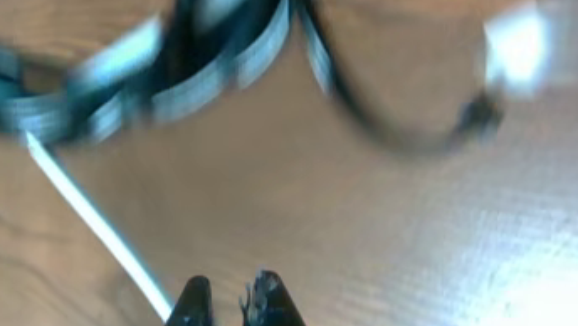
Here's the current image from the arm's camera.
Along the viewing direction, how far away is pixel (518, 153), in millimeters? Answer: roughly 253 mm
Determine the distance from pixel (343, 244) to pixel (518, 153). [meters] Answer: roughly 0.11 m
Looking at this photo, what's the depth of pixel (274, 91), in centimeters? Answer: roughly 34 cm
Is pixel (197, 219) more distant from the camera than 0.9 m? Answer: no
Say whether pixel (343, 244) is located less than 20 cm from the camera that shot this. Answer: no
